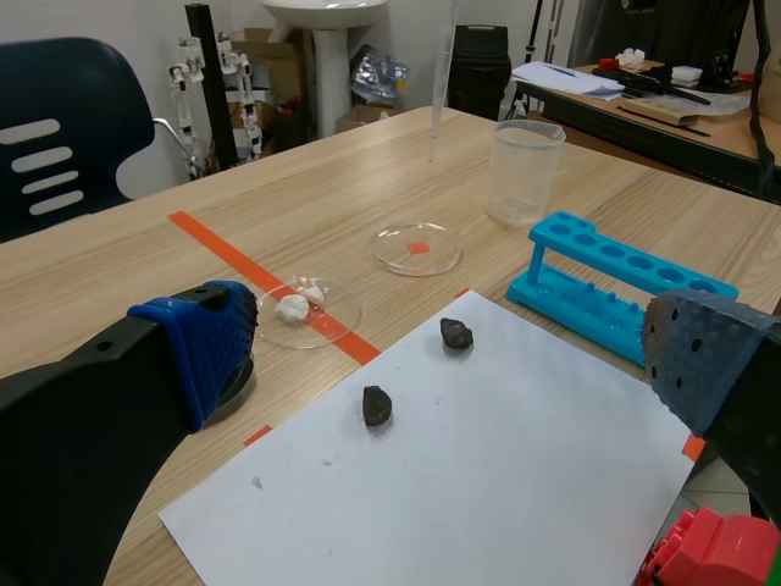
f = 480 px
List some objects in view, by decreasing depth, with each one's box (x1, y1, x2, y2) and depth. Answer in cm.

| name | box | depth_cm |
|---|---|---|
| silver plastic bag | [351, 44, 410, 105] | 223.8 |
| cardboard box | [232, 28, 306, 104] | 206.2 |
| white paper sheet | [513, 62, 624, 100] | 105.9 |
| white crumpled piece | [615, 48, 646, 70] | 101.1 |
| dark blue chair | [0, 38, 155, 242] | 93.4 |
| cardboard box | [622, 99, 699, 126] | 82.0 |
| red plastic part | [406, 241, 430, 254] | 50.3 |
| clear plastic beaker | [487, 120, 566, 226] | 49.9 |
| clear petri dish | [371, 223, 462, 276] | 49.8 |
| clear petri dish | [256, 276, 361, 349] | 41.4 |
| white crumpled piece | [275, 294, 310, 325] | 40.0 |
| blue test tube rack | [506, 211, 740, 365] | 39.5 |
| black rock | [441, 317, 473, 349] | 37.5 |
| black rock | [362, 386, 392, 427] | 32.1 |
| white paper sheet | [160, 293, 692, 586] | 31.3 |
| red plastic part | [636, 508, 781, 586] | 22.8 |

